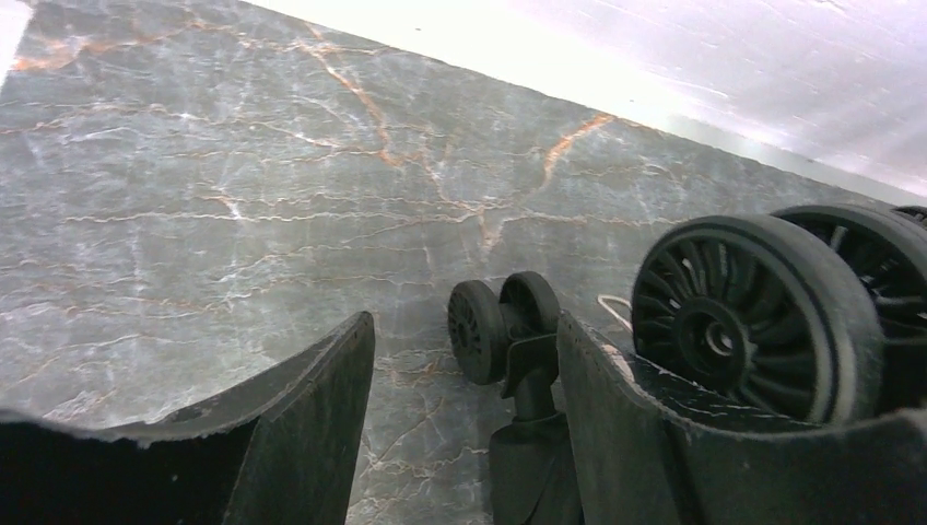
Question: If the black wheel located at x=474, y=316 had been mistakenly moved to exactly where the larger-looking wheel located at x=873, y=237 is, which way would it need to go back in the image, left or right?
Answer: left

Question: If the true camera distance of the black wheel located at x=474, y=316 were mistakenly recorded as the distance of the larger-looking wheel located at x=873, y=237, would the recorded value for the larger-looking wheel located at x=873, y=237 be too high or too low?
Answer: too high

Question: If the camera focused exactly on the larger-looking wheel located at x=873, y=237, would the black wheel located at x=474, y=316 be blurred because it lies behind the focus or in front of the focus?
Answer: behind the focus

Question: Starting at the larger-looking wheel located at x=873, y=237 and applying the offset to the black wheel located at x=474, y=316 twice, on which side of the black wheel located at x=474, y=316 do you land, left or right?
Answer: left

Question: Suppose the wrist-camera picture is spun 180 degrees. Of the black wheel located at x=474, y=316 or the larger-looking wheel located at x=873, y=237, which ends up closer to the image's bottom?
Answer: the larger-looking wheel

